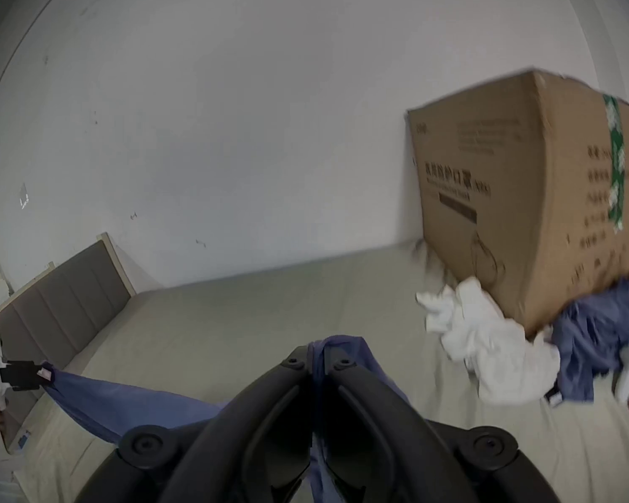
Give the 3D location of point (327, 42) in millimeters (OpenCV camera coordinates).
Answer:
(42, -734, 632)

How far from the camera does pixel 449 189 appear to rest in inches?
22.44

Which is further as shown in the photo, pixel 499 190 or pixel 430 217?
pixel 430 217

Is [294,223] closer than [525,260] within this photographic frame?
No

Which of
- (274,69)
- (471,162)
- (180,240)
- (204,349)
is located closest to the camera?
(471,162)

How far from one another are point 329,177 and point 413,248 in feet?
1.33

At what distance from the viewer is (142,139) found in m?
0.79

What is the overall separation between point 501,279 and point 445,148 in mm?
357

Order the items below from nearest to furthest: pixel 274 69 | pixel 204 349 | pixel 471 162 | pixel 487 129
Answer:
pixel 487 129, pixel 471 162, pixel 204 349, pixel 274 69

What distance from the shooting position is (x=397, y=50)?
0.62 m

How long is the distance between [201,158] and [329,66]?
0.59 metres

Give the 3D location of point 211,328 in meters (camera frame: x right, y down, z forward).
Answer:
(-0.311, 0.234, 0.660)

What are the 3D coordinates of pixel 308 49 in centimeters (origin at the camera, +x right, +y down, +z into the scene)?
(-2.2, -70.8, 64.7)

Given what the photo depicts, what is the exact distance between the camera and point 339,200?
0.88 m

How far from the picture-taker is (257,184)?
86.6cm

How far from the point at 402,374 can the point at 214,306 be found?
65.1 centimetres

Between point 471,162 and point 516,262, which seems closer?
point 516,262

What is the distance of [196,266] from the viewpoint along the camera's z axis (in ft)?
3.37

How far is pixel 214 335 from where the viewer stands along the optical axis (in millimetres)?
629

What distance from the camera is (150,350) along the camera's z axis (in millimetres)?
603

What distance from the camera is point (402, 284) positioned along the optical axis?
2.140 feet

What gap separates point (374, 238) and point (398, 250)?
0.381ft

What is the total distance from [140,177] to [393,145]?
3.519 feet
